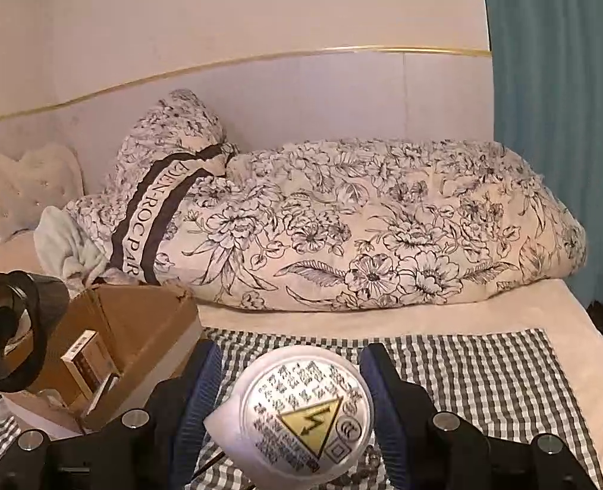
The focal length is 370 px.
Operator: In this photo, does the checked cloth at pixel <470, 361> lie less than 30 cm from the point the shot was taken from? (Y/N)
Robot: N
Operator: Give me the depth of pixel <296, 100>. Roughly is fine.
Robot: Around 133 cm
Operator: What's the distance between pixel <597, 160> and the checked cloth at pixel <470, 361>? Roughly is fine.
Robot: Around 125 cm
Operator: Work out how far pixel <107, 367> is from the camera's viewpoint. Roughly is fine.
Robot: Around 52 cm
